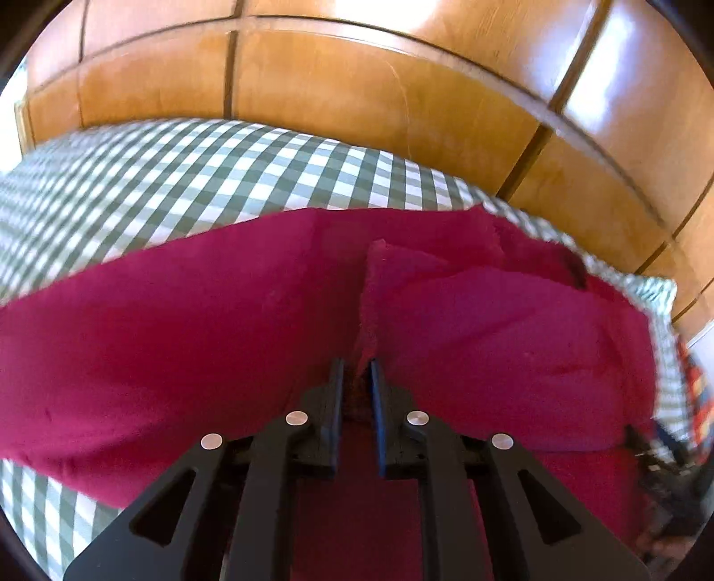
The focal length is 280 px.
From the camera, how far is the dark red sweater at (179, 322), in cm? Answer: It's about 11.5 cm away.
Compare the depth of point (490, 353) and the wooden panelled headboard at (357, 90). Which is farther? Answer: The wooden panelled headboard at (357, 90), I'd say.
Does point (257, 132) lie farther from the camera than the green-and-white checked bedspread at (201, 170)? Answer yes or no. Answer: Yes.
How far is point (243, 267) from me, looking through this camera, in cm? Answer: That's 13.5 cm.
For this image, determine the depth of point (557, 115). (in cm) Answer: Looks like 19.4 cm.
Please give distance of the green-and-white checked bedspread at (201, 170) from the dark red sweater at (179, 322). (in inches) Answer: I get 6.4 in.
